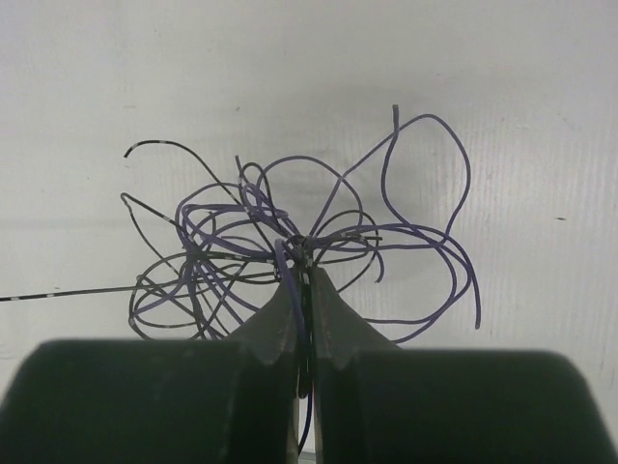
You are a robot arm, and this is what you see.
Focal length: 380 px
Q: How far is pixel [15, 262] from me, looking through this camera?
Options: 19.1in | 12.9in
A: 12.9in
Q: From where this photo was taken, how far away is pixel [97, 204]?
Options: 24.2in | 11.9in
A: 11.9in
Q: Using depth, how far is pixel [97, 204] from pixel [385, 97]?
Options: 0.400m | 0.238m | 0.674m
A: 0.238m
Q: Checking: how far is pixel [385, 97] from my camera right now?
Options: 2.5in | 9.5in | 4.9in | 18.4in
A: 9.5in
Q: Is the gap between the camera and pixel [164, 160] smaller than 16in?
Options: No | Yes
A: Yes
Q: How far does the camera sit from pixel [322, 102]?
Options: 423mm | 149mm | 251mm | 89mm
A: 251mm
